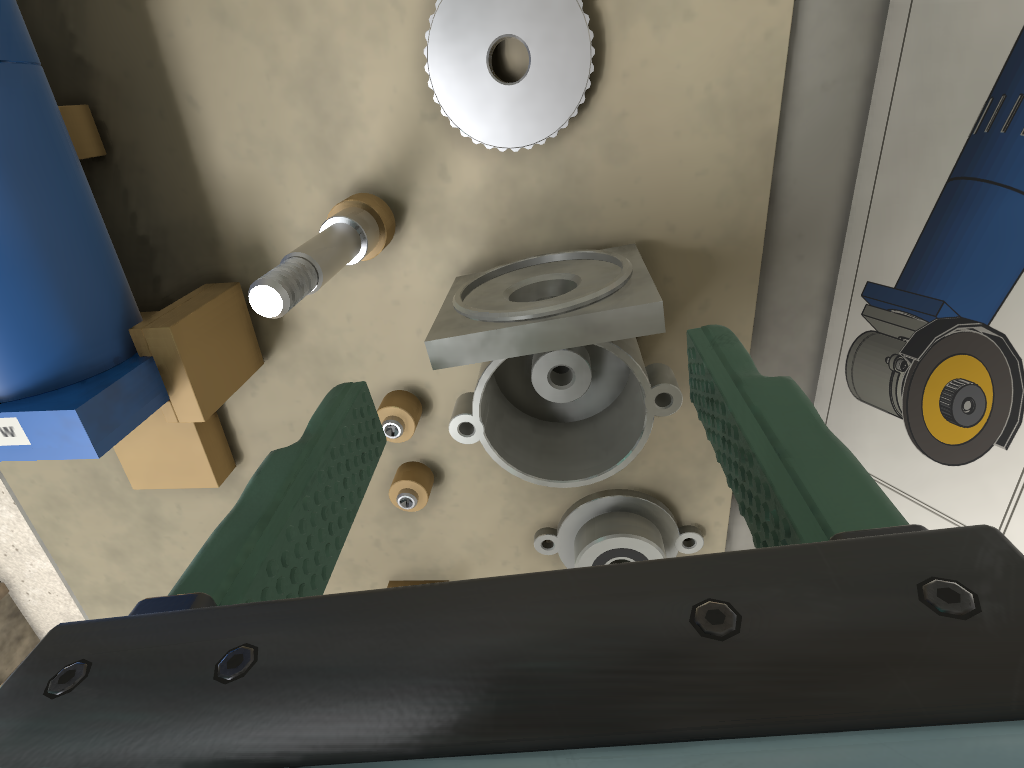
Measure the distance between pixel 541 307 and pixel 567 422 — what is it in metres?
0.083

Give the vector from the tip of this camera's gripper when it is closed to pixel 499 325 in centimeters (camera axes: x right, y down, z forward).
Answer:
(-0.7, -1.7, 0.9)

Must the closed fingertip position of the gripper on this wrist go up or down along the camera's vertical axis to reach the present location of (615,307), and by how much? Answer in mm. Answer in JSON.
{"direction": "up", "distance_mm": 22}

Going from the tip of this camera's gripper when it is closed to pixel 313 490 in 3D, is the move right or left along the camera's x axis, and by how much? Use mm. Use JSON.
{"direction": "left", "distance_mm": 44}

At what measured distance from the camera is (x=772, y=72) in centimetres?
17.8

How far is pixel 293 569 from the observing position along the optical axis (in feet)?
0.345

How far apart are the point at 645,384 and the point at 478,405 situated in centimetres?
5.3

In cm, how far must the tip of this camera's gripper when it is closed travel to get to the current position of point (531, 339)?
1.6

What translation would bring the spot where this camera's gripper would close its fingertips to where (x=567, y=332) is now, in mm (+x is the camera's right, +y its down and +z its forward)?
(11, -15, 6)

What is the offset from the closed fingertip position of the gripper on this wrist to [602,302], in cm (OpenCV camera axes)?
(2.1, -2.4, 0.8)

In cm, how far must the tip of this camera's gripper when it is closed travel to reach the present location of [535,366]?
5.7

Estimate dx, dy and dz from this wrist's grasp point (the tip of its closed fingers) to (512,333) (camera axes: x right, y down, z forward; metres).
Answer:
(-0.004, -0.015, 0.007)

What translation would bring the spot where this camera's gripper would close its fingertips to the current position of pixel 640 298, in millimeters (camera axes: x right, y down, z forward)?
(31, -24, 5)

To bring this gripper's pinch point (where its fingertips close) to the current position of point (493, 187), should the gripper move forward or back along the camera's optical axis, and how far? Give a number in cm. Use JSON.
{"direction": "forward", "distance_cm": 4.7}

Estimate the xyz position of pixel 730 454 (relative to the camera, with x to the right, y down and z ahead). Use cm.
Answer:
(4.3, 1.4, 11.4)

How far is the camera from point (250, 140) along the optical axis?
7.79 inches

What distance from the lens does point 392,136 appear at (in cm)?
19.4

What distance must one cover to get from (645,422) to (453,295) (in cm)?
7.6

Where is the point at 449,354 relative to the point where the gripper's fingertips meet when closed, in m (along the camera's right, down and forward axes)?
(-0.022, -0.009, 0.011)

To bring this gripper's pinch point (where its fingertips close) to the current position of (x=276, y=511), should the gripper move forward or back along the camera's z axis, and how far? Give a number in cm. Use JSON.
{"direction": "back", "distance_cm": 4.4}
